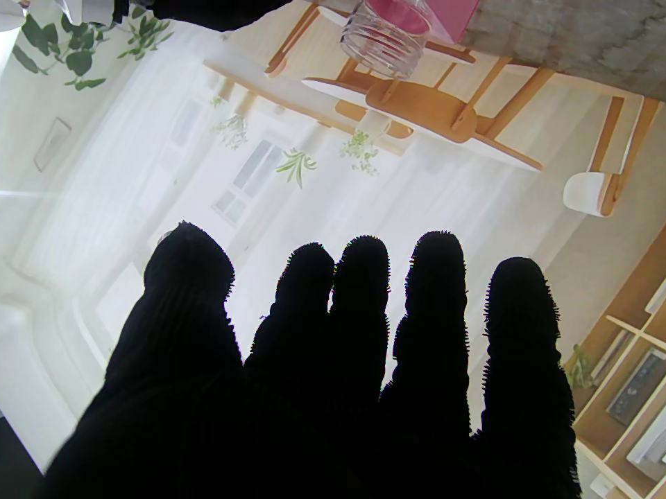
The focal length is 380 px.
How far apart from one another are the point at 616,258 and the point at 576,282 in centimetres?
4.4

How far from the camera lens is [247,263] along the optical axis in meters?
0.589

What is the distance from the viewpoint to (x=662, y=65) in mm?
334

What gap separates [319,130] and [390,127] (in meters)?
0.120

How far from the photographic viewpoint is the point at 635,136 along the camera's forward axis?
40.2 centimetres

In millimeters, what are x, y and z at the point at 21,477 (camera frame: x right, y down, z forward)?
(-1855, 1356, 2223)

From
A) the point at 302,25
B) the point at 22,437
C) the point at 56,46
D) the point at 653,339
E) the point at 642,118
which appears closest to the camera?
the point at 653,339

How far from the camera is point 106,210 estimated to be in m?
0.812

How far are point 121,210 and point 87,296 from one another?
190 millimetres

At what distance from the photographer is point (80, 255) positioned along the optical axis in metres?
0.825

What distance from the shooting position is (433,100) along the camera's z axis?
51.5 cm

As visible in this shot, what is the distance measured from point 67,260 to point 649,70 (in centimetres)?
102.8

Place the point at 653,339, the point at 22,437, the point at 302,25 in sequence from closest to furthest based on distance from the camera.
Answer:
the point at 653,339, the point at 302,25, the point at 22,437

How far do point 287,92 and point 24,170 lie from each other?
0.742 meters

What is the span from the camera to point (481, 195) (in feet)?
1.486

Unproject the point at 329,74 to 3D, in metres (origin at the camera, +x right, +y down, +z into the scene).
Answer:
(-0.006, -0.287, 0.626)

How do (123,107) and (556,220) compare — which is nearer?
(556,220)

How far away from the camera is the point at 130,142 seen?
0.808m

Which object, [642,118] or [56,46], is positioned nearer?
[642,118]

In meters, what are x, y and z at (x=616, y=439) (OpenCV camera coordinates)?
(0.258, 0.173, 0.336)

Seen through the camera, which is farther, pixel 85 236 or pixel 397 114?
pixel 85 236

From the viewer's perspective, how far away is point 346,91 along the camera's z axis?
593 millimetres

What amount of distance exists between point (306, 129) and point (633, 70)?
41.7cm
